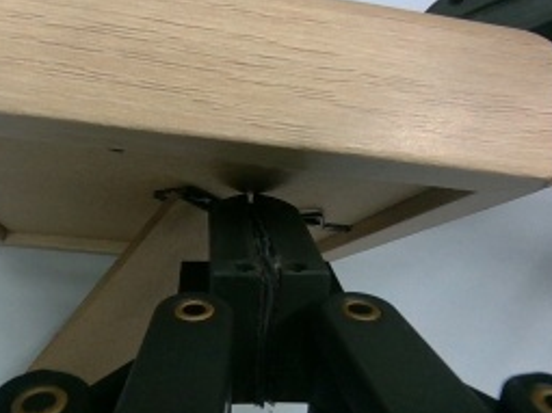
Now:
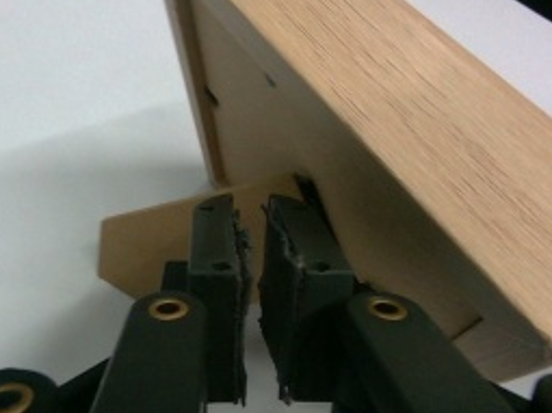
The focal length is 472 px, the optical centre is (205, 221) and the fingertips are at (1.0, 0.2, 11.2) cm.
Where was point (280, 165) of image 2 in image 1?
[136, 184]
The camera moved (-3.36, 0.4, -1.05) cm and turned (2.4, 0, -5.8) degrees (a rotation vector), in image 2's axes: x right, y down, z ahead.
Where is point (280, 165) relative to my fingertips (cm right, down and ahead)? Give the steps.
In image 1: (136, 184)
Lens distortion: small
With the camera's turn undone = (136, 184) rotated by (-2.4, 0, 5.8) degrees = (139, 197)
Disparity in x = 139 - 280 = -141 px
Pixels from centre = 139 - 205 = -66 px
Depth = (focal length * move right - pixels from centre * move ahead) / disparity = (472 * (-3.36) - (-66) * (-1.05)) / (-141) = (-1585.92 - 69.3) / (-141) = -1655.22 / (-141) = 11.7 cm
Right of the camera = (x - centre x) * depth / focal length = (280 - 205) * 11.7 / 472 = 1.9 cm
Down from the camera = (y - centre y) * depth / focal length = (165 - 221) * 11.7 / 472 = -1.4 cm
From the fingertips = (right, down, depth) - fingertips = (1.9, -1.4, 11.7) - (1.0, 0.2, 11.2) = (0.9, -1.6, 0.5) cm
Would closing now pinch that exact spot? maybe
